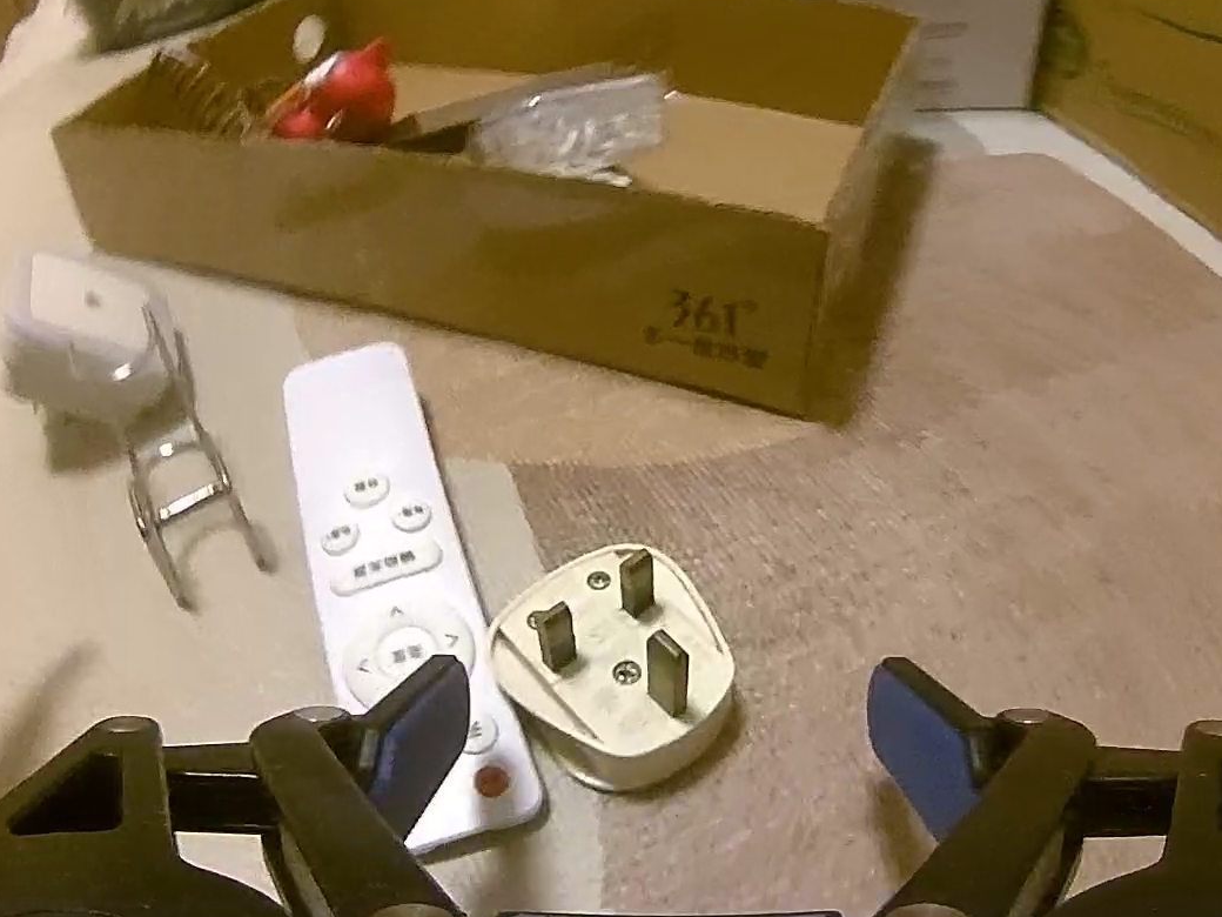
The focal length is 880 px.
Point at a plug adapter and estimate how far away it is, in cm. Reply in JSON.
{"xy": [620, 669], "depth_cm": 18.2}
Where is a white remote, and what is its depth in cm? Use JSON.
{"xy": [391, 584], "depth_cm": 20.0}
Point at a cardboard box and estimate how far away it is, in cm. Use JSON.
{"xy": [718, 272], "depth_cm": 23.2}
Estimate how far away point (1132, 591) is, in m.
0.213
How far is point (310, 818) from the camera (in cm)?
7.1
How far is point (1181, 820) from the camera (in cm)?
6.5
